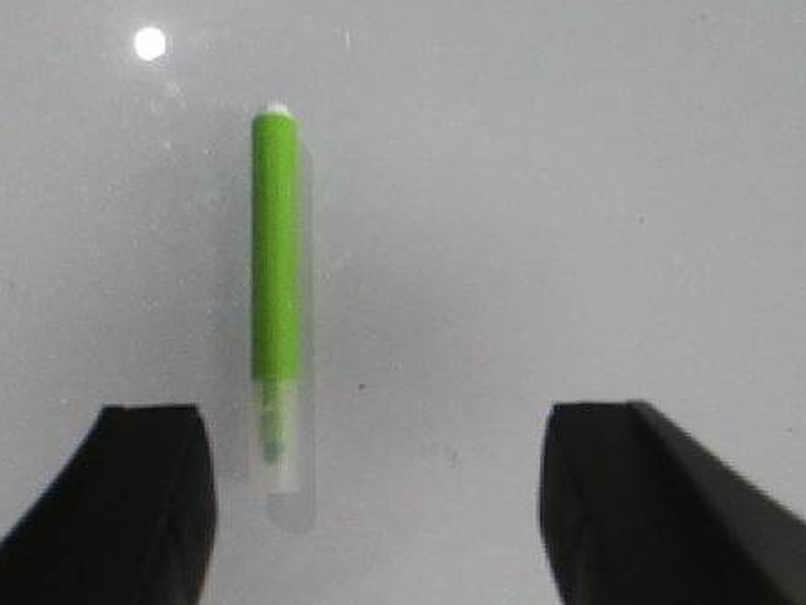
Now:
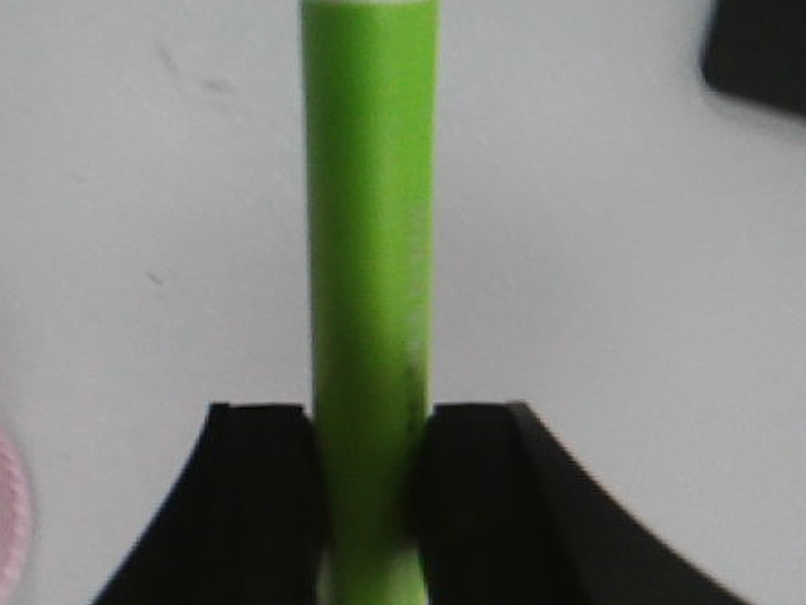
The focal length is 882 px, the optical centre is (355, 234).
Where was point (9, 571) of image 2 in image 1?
out of view
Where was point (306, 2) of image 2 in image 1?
moved
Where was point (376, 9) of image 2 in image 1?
moved
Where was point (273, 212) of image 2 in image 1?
out of view
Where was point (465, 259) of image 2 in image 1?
out of view
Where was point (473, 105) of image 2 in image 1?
out of view
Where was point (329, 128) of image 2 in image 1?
moved
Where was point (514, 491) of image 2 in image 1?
on the gripper
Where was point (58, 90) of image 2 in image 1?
out of view
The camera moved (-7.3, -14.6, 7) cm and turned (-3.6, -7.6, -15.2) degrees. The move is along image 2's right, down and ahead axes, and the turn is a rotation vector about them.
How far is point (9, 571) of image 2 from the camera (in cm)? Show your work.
In image 1: out of view, so can't triangulate
Depth by eye: about 26.7 cm
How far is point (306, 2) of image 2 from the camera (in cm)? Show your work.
In image 1: it moved, so can't triangulate
Depth by eye: about 8.9 cm
